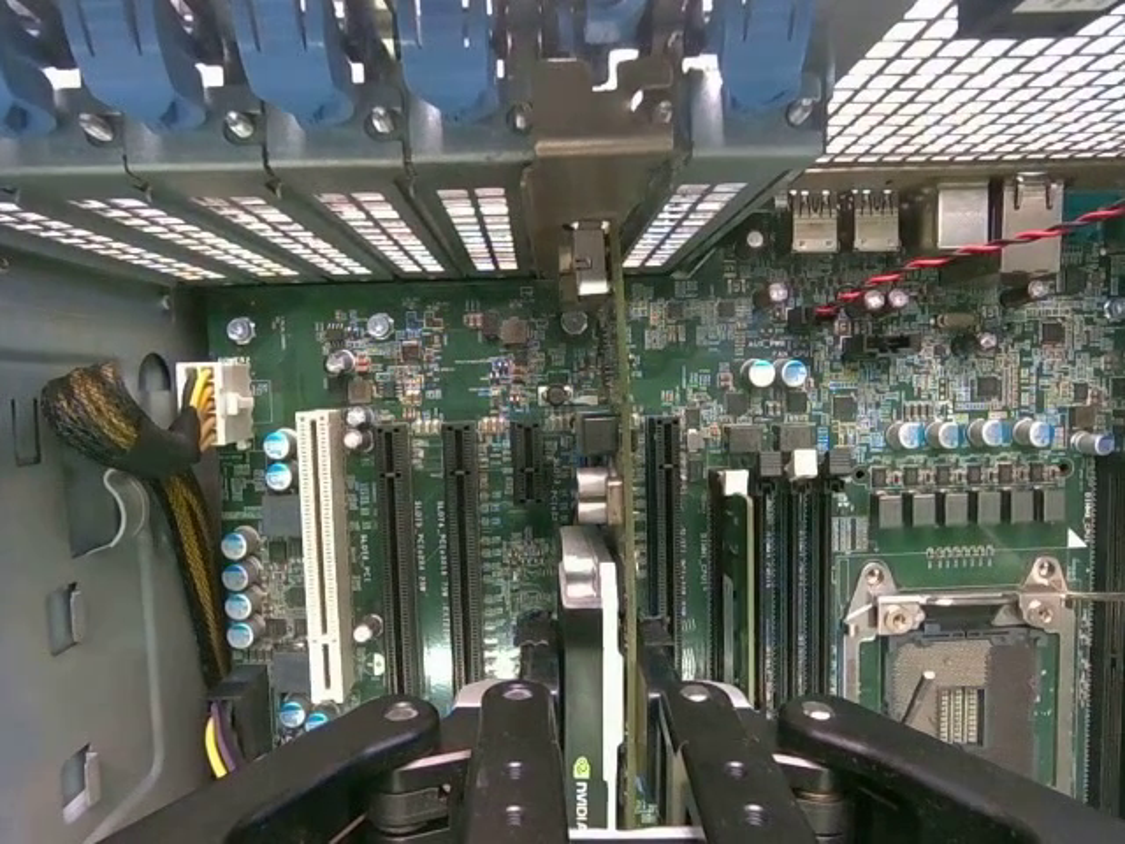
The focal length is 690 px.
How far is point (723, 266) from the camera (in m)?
0.210
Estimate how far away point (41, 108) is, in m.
0.092
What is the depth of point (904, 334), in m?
0.211
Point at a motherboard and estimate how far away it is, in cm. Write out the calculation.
Position in the image: (865, 491)
Edges: (219, 457), (1093, 512)
Size in the image = √((1093 − 219)² + (512 − 457)²) = 876 px
True size ≈ 27.4 cm
Distance from the camera = focal length × true size / size in the image = 690 × 27.4 / 876 = 21.6 cm
